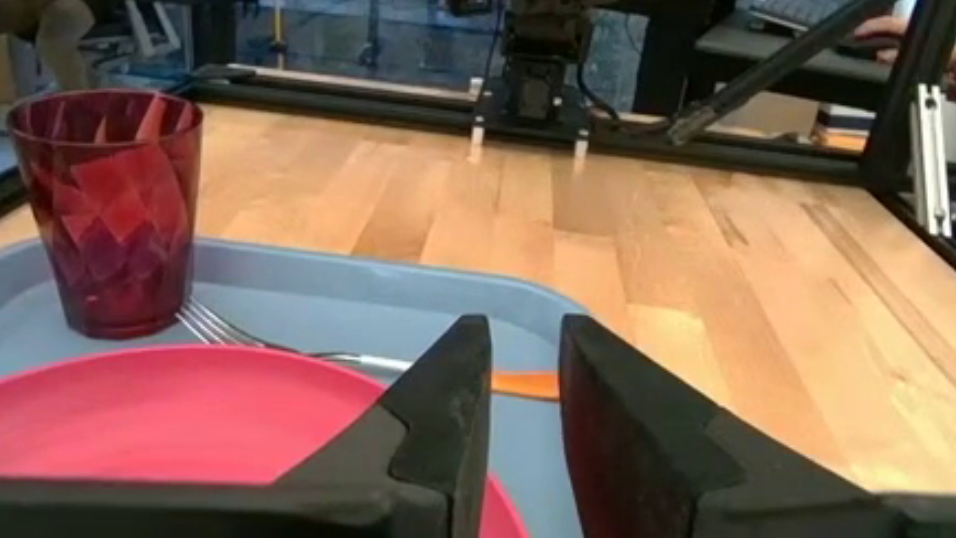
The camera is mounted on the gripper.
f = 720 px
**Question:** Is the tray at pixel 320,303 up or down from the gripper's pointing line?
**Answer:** down

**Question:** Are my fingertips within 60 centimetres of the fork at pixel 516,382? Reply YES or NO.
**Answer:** YES

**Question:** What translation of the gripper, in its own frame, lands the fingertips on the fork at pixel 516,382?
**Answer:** 0.020 metres to the right, 0.146 metres down, 0.220 metres forward

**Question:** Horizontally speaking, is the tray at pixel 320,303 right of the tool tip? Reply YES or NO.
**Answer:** NO

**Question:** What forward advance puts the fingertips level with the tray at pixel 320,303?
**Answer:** ~0.282 metres

